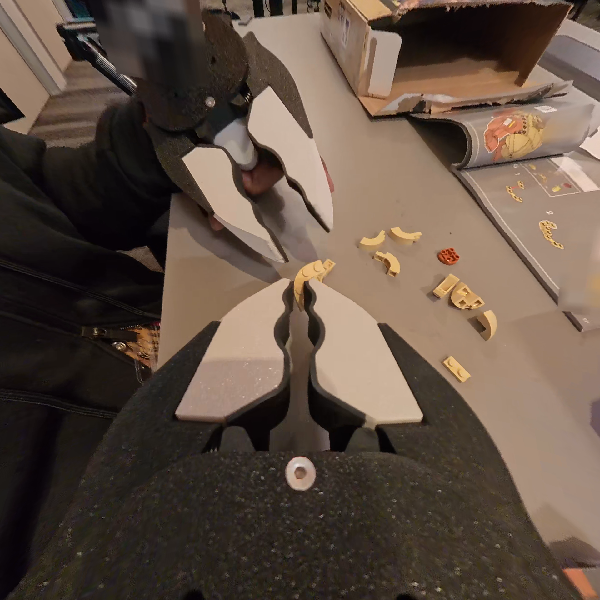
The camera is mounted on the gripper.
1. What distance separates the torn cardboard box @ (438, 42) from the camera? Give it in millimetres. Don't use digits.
four hundred fifty-three millimetres
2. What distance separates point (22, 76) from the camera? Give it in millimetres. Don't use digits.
two thousand two millimetres
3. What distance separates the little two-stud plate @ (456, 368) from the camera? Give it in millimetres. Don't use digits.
one hundred sixty-seven millimetres
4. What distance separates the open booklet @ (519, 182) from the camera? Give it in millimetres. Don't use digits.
two hundred fifty-six millimetres
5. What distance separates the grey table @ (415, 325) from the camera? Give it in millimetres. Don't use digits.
one hundred eighty-eight millimetres
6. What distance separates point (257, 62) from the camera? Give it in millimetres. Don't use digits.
one hundred fifty-three millimetres
